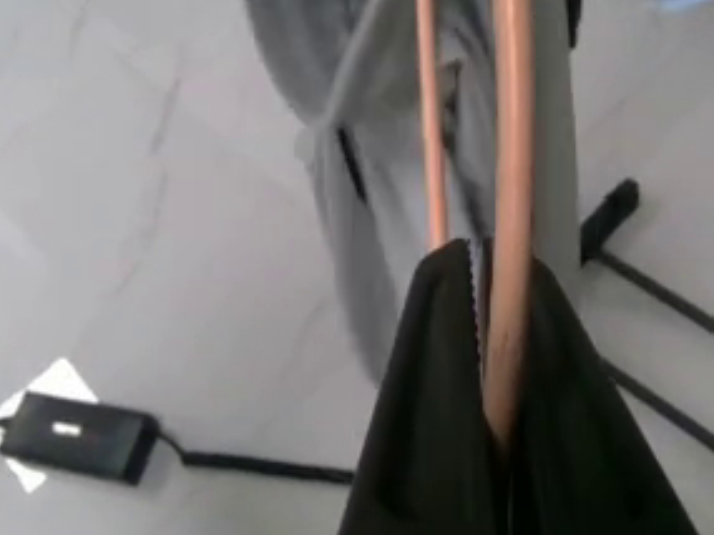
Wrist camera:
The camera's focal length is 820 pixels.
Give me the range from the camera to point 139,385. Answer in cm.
122.5cm.
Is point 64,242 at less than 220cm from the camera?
Yep.
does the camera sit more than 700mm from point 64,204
Yep.
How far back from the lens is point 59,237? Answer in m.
1.400m.
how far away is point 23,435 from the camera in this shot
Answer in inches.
46.6in.
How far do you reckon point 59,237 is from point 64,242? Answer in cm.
1.6cm.
